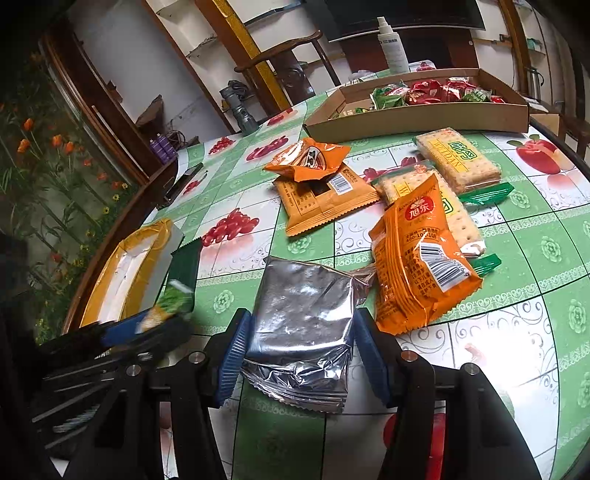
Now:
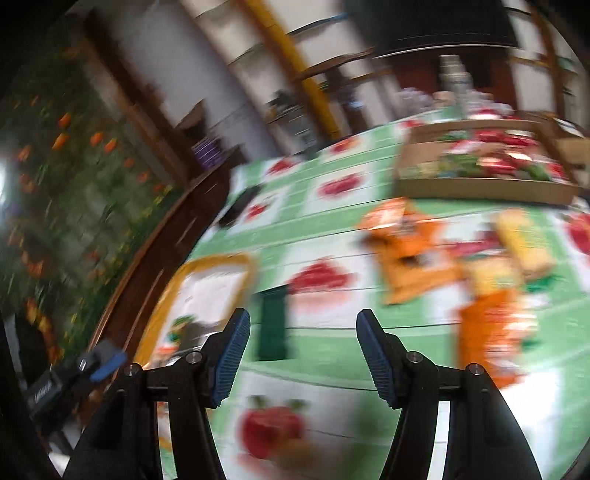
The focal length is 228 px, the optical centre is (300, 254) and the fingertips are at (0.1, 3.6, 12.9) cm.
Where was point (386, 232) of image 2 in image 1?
[286, 167]
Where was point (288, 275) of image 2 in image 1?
[202, 232]
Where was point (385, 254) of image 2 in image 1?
[290, 192]
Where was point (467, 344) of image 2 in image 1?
[379, 269]
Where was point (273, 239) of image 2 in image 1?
[199, 205]
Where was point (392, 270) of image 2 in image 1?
[290, 201]
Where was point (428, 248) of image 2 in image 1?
[330, 173]
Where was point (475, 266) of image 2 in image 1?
[389, 183]
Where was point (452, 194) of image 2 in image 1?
[375, 132]
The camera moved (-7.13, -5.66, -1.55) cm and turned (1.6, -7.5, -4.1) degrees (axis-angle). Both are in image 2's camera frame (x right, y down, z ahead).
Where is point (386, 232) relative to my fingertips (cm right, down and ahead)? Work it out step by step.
In image 1: (286, 167)
Lens distortion: too large to triangulate
Depth by eye: about 22.7 cm
Right of the camera: about 9.0 cm
Down from the camera: about -2.3 cm
Offset = (right, down, depth) - fingertips = (9.0, -2.3, 22.7) - (0.1, 3.6, 12.9) = (8.9, -5.9, 9.8) cm
Between the fingers? no
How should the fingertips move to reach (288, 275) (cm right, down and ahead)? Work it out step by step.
In image 1: (202, 232)
Lens distortion: too large to triangulate
Depth by eye: about 30.7 cm
Right of the camera = (x - centre x) * depth / focal length = (288 - 300) * 30.7 / 228 = -1.6 cm
Down from the camera = (y - centre y) * depth / focal length = (275 - 254) * 30.7 / 228 = 2.8 cm
Offset = (right, down, depth) - fingertips = (-1.6, 2.8, 30.7) - (0.1, 3.6, 12.9) = (-1.7, -0.8, 17.8) cm
Between the fingers? no
